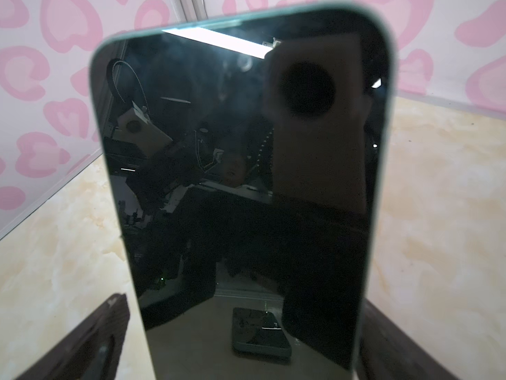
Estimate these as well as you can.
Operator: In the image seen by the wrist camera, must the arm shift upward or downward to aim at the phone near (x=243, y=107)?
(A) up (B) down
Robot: A
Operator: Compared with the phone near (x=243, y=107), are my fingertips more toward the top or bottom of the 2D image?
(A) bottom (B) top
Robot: A
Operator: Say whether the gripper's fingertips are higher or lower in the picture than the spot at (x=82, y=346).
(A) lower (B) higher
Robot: B
